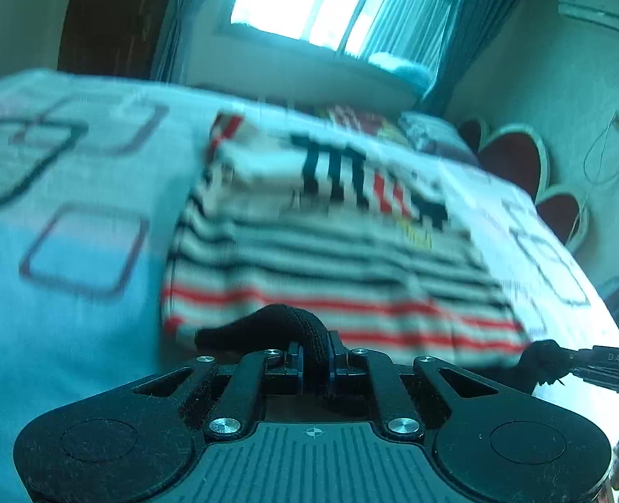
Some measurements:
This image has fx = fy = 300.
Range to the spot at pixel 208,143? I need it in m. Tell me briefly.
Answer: In camera coordinates, the spot at pixel 208,143 has a depth of 0.444 metres.
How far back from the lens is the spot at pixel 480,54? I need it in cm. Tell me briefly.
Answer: Measured from the camera, the spot at pixel 480,54 is 168.8 centimetres away.
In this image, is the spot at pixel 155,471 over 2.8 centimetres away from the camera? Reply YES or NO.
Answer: YES
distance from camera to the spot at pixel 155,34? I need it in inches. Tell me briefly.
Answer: The spot at pixel 155,34 is at a depth of 54.9 inches.
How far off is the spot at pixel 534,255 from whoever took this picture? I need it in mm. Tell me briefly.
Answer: In this image, the depth of the spot at pixel 534,255 is roughly 520 millimetres.
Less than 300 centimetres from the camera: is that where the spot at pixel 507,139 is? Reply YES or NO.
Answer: YES
